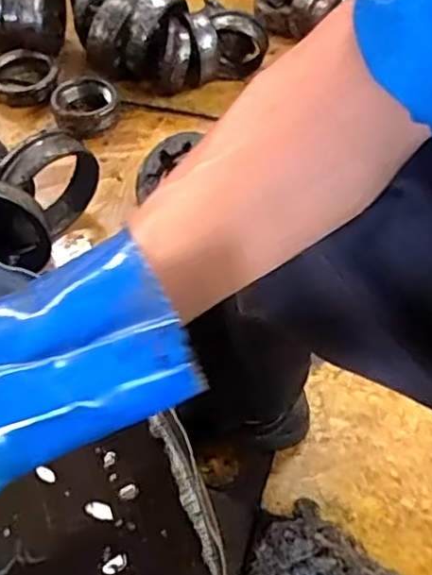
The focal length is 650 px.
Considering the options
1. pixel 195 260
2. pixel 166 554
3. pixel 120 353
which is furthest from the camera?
pixel 166 554

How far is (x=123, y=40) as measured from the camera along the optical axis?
1.275 metres

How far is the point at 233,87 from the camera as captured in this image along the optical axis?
1.371 metres

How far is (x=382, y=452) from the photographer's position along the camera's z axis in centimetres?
85.4

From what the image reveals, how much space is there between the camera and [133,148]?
1253 mm

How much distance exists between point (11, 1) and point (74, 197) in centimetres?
61.7

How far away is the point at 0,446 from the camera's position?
28.0cm

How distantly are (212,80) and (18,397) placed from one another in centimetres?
118.4

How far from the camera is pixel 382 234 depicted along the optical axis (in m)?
0.405

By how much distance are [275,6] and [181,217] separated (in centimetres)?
137.9

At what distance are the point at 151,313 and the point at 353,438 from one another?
0.627 metres

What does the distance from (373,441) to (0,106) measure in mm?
997

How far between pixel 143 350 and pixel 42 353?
5.1 centimetres

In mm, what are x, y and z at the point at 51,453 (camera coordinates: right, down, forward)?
(-76, 76, 296)

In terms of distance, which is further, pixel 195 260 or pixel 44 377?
pixel 195 260

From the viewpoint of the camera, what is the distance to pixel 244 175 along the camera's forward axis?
329mm

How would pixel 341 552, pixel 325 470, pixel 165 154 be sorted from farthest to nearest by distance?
1. pixel 165 154
2. pixel 325 470
3. pixel 341 552

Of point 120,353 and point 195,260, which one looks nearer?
point 120,353

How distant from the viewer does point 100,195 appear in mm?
1149

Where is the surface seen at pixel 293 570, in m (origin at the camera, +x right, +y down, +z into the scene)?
(0.080, 0.302, 0.718)

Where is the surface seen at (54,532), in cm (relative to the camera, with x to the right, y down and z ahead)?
(-10.6, 16.0, 42.5)

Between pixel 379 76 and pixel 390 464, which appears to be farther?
pixel 390 464

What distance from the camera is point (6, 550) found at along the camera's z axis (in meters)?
0.413
